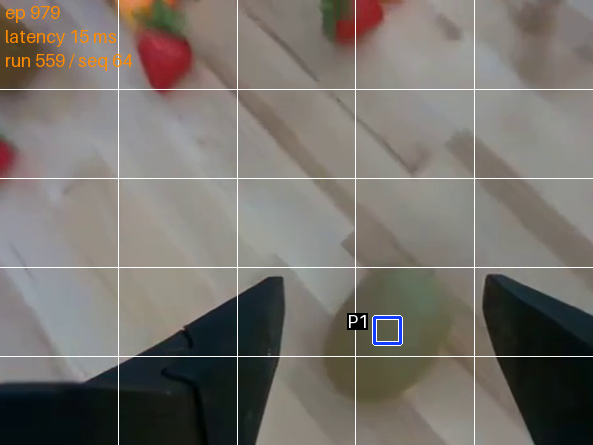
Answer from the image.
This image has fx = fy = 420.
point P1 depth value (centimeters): 18.5
